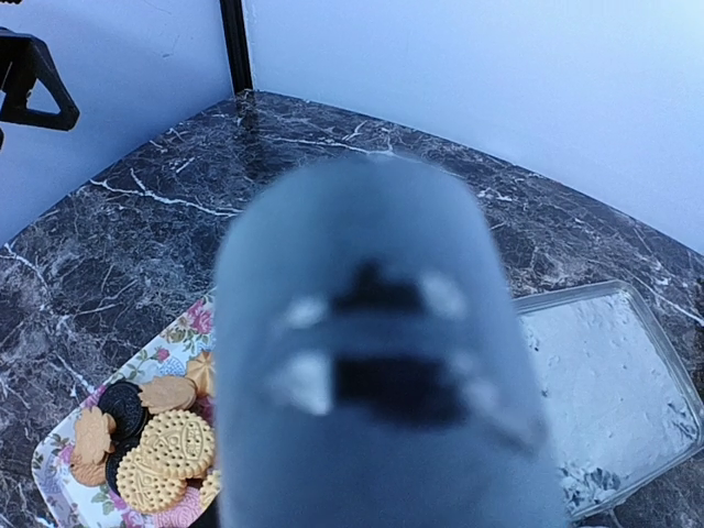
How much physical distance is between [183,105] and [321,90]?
0.841 ft

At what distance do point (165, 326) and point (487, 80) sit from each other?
482 millimetres

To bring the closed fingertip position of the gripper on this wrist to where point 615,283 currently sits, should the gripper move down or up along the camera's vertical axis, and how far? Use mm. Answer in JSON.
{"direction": "up", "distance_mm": 33}

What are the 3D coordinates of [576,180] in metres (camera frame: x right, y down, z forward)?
(0.327, -0.117, 0.446)

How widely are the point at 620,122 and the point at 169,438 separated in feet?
1.835

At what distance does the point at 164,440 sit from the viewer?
0.642 ft

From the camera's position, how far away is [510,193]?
41.9 cm

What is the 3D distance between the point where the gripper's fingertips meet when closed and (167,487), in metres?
0.158

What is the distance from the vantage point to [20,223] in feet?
1.402

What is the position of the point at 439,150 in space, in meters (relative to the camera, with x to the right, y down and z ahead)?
(0.133, -0.155, 0.484)

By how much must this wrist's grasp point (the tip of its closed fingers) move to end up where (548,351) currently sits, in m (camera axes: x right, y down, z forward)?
(0.170, 0.019, 0.180)

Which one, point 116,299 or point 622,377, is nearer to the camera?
point 622,377

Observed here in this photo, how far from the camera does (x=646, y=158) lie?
0.361 metres

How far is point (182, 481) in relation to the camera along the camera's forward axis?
0.611ft

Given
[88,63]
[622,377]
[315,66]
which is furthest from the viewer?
[315,66]

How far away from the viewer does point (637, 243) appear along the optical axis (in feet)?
1.179

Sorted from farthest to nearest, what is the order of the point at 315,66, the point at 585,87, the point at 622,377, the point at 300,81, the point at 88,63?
the point at 300,81 → the point at 315,66 → the point at 88,63 → the point at 585,87 → the point at 622,377

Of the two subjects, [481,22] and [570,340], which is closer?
[570,340]

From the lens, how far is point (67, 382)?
25.5 cm

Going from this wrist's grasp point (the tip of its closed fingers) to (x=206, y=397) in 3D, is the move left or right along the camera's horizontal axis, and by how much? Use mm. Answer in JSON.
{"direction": "left", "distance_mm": 97}

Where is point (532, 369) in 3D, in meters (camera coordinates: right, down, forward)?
(0.151, 0.082, 0.264)

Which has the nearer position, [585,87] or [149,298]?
[149,298]

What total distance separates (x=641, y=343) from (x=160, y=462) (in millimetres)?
397

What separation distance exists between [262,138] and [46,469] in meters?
0.478

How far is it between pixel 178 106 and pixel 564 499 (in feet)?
2.484

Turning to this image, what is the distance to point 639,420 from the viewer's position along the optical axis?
22.1cm

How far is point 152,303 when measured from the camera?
0.315 m
